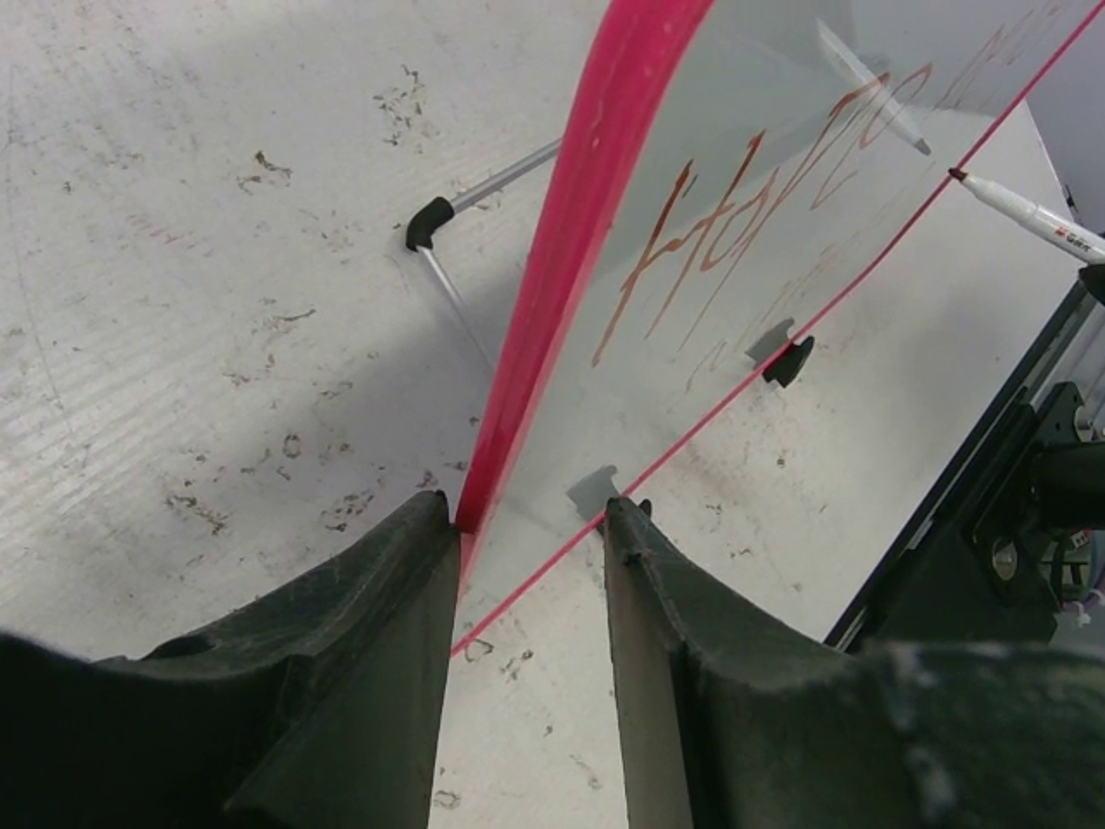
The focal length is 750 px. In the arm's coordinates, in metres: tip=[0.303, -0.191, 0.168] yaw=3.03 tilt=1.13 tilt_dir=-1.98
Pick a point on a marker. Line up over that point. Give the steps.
Marker: pixel (1086, 246)
Where the gripper would land: (320, 523)
Error right in the image ≈ 0.244 m
Error up in the image ≈ 0.107 m
Image right, in the arm's axes = (cos(yaw), sin(yaw)) = (cos(3.03), sin(3.03)) = (-0.994, 0.111)
Image up, in the arm's axes = (-sin(yaw), cos(yaw)) = (-0.111, -0.994)
Move = error right · image right + error up · image up = 0.244 · (-0.994, 0.111) + 0.107 · (-0.111, -0.994) = (-0.254, -0.079) m
Goal = tip + move = (0.303, -0.191) + (-0.254, -0.079) = (0.049, -0.270) m
Length of the move = √((-0.254)² + (-0.079)²) = 0.266 m
Already lined up (within 0.02 m)? 0.266 ≥ 0.02, so no
